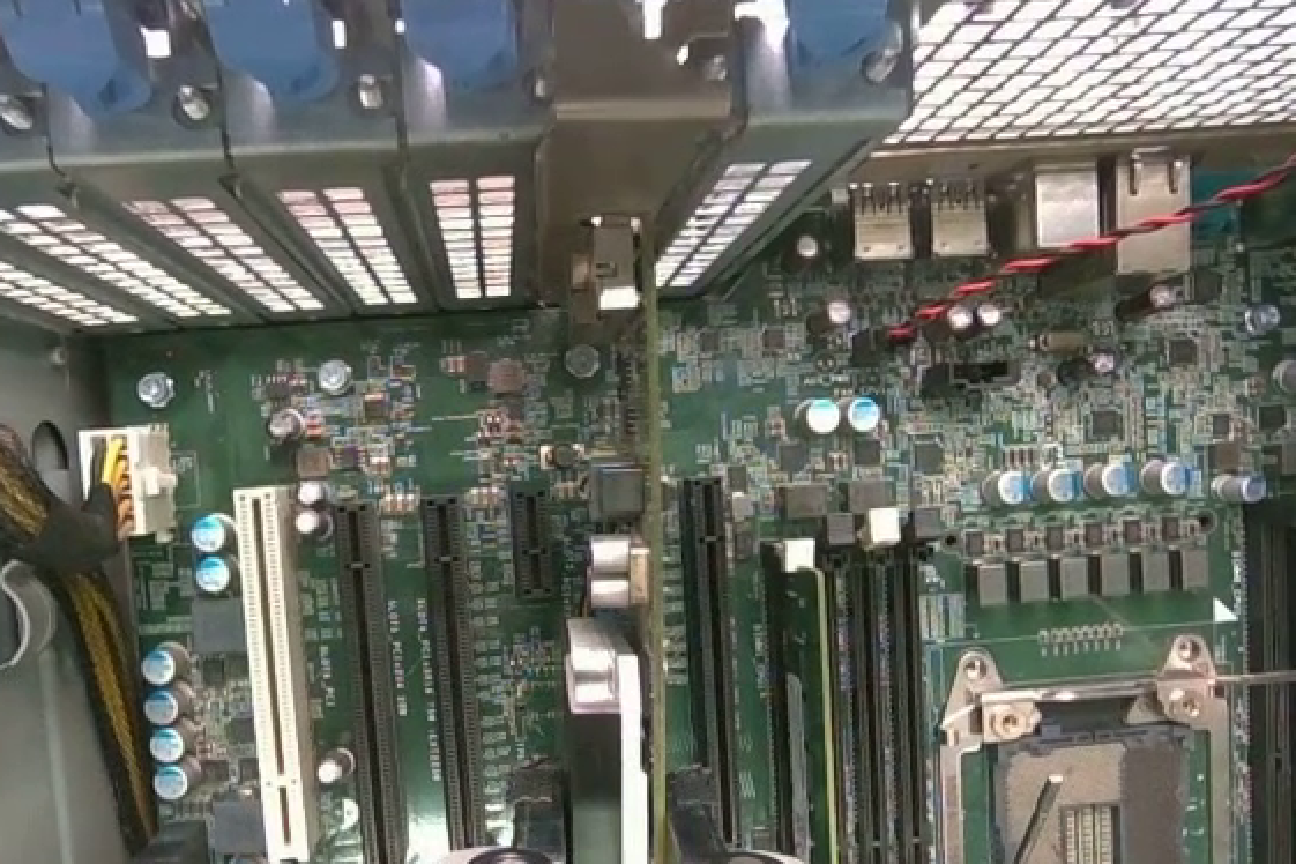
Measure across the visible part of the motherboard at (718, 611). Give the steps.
Actual size ≈ 27.5 cm
Edges: (135, 611), (1248, 611)
Size in the image = 1248 - 135 = 1113 px
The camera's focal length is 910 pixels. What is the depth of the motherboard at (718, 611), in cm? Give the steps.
Depth = focal length · actual size / size in the image = 910 · 27.5 / 1113 = 22.5 cm
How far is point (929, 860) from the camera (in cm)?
22.6
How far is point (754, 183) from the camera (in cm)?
13.2
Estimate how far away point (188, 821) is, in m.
0.214
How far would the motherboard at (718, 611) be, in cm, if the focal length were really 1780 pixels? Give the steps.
Depth = focal length · actual size / size in the image = 1780 · 27.5 / 1113 = 44.0 cm
